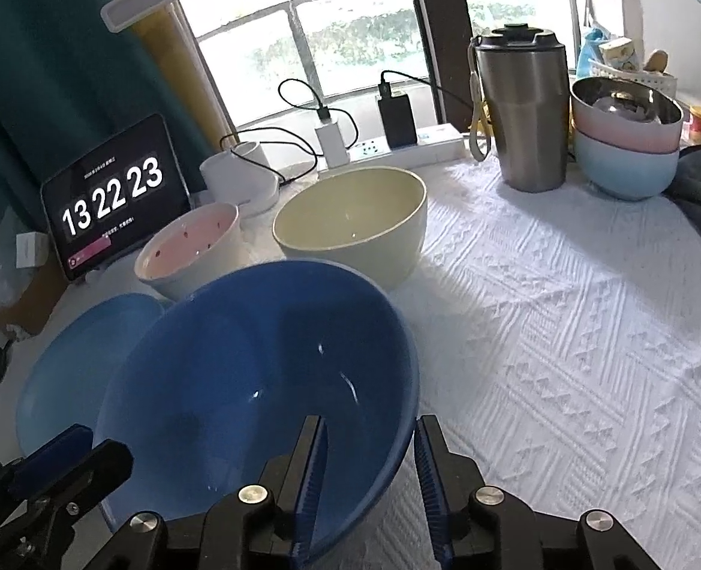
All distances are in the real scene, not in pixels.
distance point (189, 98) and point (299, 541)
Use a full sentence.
Measured in 3D, the distance from point (189, 98) to point (299, 541) is 53.5 centimetres.
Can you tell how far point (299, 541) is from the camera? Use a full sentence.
The depth of point (299, 541) is 6.6 centimetres.
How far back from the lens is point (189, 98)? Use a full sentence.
From the viewpoint of this photo, point (189, 98) is 43.7 centimetres away.
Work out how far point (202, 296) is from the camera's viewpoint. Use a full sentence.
The z-distance from the camera to point (202, 296) is 20.4 centimetres.
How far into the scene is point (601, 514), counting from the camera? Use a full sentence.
The camera sees point (601, 514) at a depth of 5.6 centimetres.
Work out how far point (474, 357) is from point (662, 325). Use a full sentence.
The segment joining point (474, 357) and point (662, 325) has a length of 14.1 centimetres.
